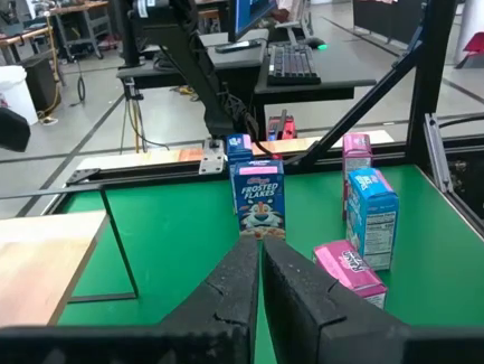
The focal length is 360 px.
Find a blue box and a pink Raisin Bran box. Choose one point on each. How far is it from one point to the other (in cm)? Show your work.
Blue box: at (257, 174), depth: about 51.9 cm
Pink Raisin Bran box: at (356, 140), depth: about 56.0 cm
Difference in the image plane: about 16.5 cm
Depth difference = 56.0 - 51.9 = 4.1 cm
Straight-line distance = sqrt(difference in the image plane^2 + depth difference^2) = sqrt(16.5^2 + 4.1^2) = 17.0 cm
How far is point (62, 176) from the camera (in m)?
2.752
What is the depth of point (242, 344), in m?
0.038
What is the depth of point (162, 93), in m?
4.100
